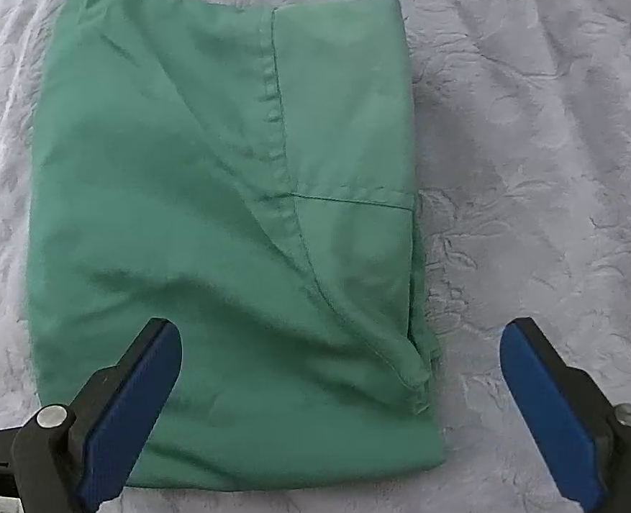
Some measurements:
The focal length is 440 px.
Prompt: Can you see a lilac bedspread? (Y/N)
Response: Y

